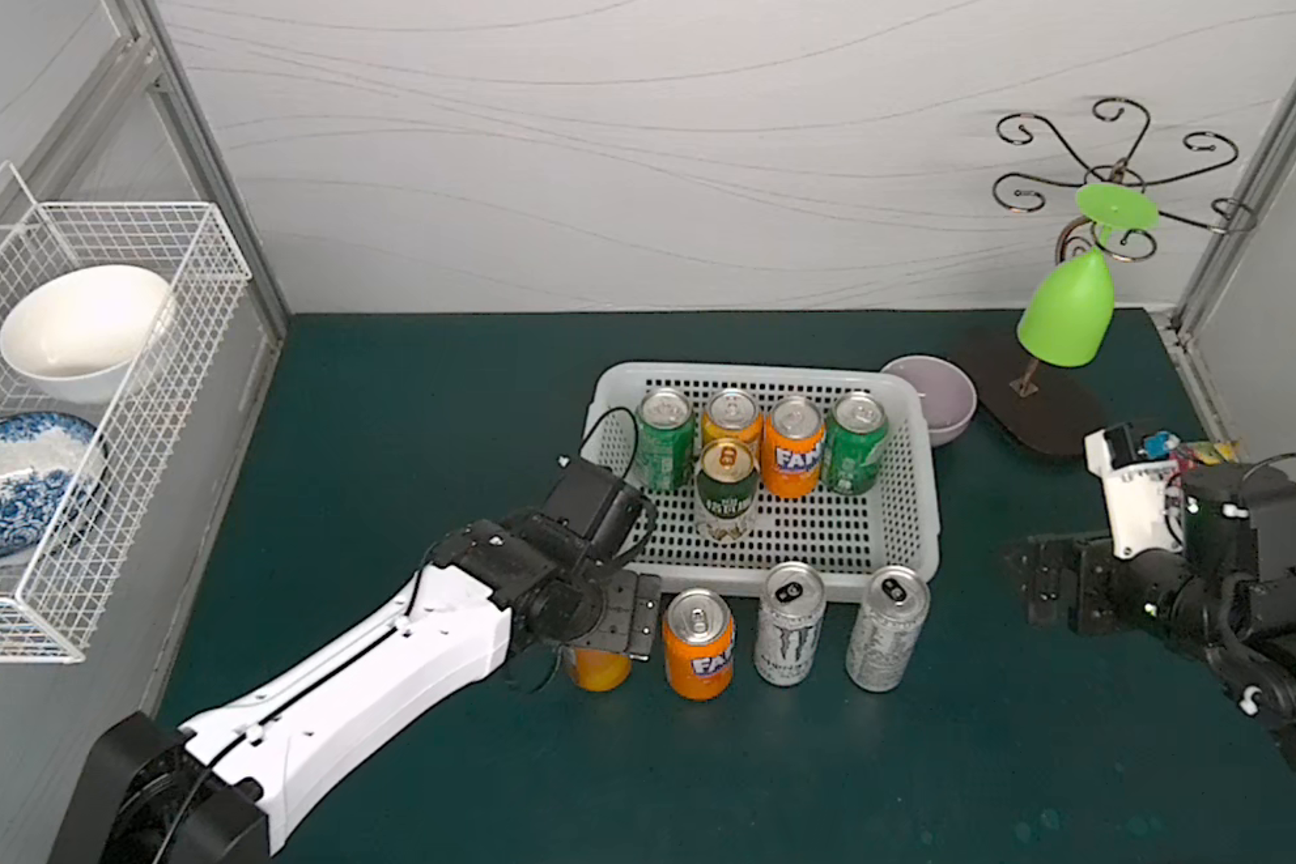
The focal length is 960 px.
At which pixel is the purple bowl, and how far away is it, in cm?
(948, 392), 112.1 cm
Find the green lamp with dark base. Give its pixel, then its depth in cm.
(1039, 392), 115.4 cm
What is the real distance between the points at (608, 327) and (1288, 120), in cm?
81.4
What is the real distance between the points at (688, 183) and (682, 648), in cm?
56.5
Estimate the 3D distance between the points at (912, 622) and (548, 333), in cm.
63.4
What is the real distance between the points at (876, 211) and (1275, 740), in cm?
80.5
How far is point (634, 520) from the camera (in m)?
0.702
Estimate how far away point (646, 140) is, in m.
1.087
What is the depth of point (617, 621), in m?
0.767
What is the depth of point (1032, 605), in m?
0.680
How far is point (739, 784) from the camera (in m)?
0.860
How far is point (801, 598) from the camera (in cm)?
83.1
